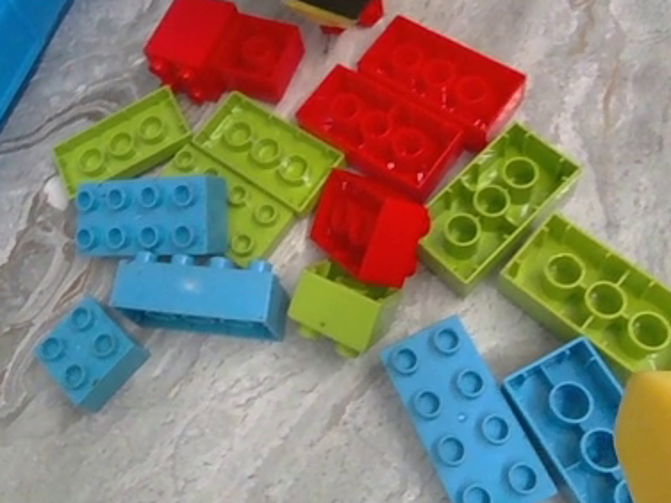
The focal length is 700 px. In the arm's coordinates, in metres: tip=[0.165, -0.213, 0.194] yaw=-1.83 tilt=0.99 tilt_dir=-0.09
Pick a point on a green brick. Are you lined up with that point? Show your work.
Green brick: pixel (566, 280)
Spot straight below the gripper: (399, 499)
Gap right in the picture ≈ 0.068 m
Gap up in the picture ≈ 0.069 m
Picture right, in the arm's axes = (cos(yaw), sin(yaw)) = (cos(-1.83), sin(-1.83)) = (-0.256, -0.967)
Picture up, in the arm's axes = (-sin(yaw), cos(yaw)) = (0.967, -0.256)
Move = gap right · picture right + gap up · picture up = 0.068 · (-0.256, -0.967) + 0.069 · (0.967, -0.256) = (0.049, -0.083) m
Goal = tip + move = (0.165, -0.213) + (0.049, -0.083) = (0.214, -0.296) m
Distance to move = √(0.049² + (-0.083)²) = 0.096 m
Lined up (within 0.02 m)? 0.096 ≥ 0.02, so no
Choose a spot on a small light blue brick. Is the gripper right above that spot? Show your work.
Small light blue brick: pixel (88, 354)
Spot straight below the gripper: (399, 499)
Gap right in the picture ≈ -0.114 m
Gap up in the picture ≈ 0.052 m
Picture right, in the arm's axes = (cos(yaw), sin(yaw)) = (cos(-1.83), sin(-1.83)) = (-0.256, -0.967)
Picture up, in the arm's axes = (-sin(yaw), cos(yaw)) = (0.967, -0.256)
Move = gap right · picture right + gap up · picture up = -0.114 · (-0.256, -0.967) + 0.052 · (0.967, -0.256) = (0.079, 0.097) m
Goal = tip + move = (0.165, -0.213) + (0.079, 0.097) = (0.244, -0.116) m
Distance to move = √(0.079² + 0.097²) = 0.125 m
Lined up (within 0.02 m)? 0.125 ≥ 0.02, so no
